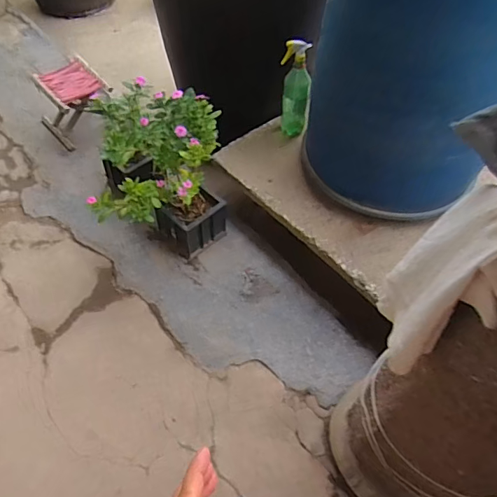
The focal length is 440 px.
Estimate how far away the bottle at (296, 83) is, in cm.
145.9
